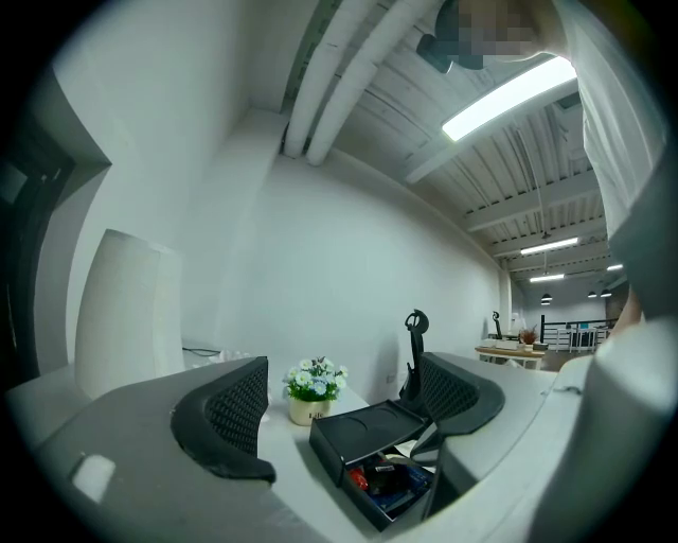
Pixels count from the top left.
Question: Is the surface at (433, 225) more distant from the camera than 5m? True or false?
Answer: False

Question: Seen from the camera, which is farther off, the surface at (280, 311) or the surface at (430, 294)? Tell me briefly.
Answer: The surface at (430, 294), it's more distant.

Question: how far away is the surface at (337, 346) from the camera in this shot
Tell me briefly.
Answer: 1.23m from the camera.

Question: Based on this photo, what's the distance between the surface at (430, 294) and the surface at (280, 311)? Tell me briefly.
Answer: It's about 1.69m.

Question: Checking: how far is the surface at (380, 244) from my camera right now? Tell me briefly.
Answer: Roughly 1.55m.

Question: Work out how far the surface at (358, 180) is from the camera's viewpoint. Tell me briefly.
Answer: It's 1.54m away.

